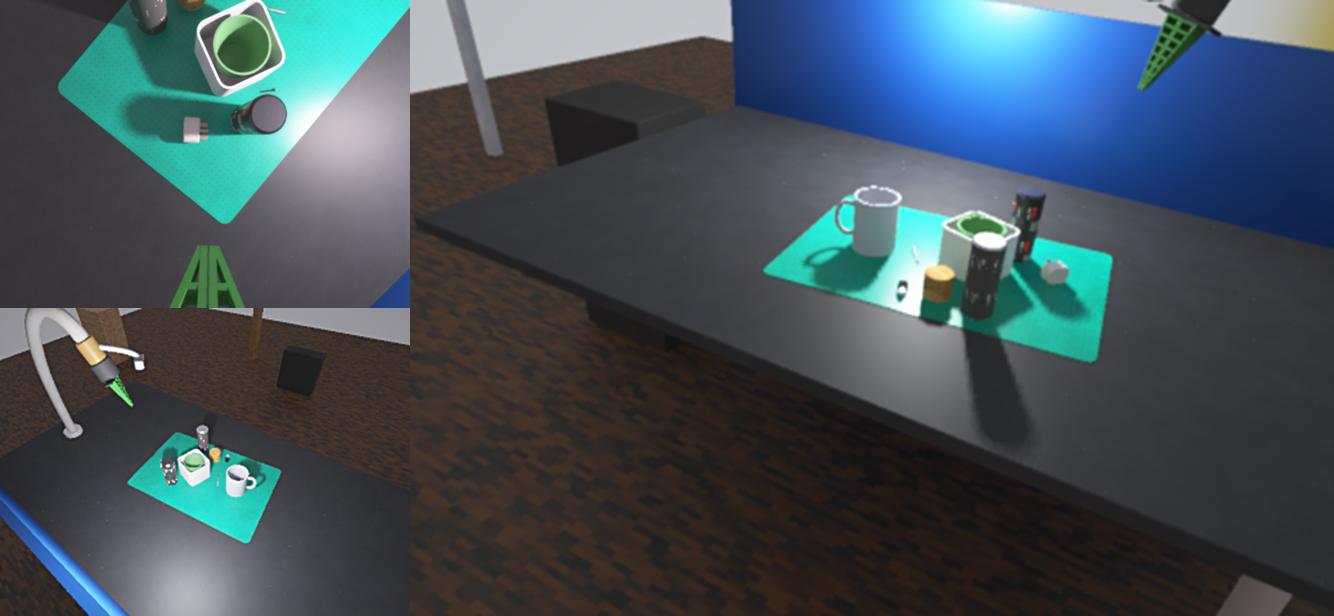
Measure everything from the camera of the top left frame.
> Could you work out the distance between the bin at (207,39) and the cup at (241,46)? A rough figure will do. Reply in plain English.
As the crow flies, the bin at (207,39) to the cup at (241,46) is 6 cm.
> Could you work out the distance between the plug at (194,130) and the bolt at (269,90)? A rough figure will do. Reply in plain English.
As the crow flies, the plug at (194,130) to the bolt at (269,90) is 16 cm.
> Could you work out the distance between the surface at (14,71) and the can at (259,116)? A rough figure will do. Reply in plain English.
As the crow flies, the surface at (14,71) to the can at (259,116) is 41 cm.
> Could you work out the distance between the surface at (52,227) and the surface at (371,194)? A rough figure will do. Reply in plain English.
As the crow flies, the surface at (52,227) to the surface at (371,194) is 59 cm.
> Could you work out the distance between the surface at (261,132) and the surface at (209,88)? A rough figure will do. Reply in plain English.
As the crow flies, the surface at (261,132) to the surface at (209,88) is 16 cm.
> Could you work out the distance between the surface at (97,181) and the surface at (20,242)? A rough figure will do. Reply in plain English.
As the crow flies, the surface at (97,181) to the surface at (20,242) is 17 cm.
